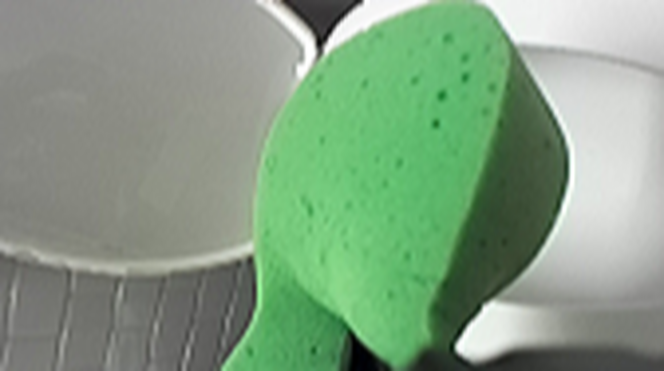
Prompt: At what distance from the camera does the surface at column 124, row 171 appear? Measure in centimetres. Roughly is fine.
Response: 43cm

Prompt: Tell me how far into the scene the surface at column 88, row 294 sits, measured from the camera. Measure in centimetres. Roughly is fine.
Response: 65cm

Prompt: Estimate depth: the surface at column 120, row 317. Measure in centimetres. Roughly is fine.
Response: 69cm

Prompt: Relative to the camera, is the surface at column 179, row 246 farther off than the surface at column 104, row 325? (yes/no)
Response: No

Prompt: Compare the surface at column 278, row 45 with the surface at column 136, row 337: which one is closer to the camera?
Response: The surface at column 278, row 45

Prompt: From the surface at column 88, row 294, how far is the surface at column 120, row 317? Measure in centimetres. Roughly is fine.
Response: 8cm

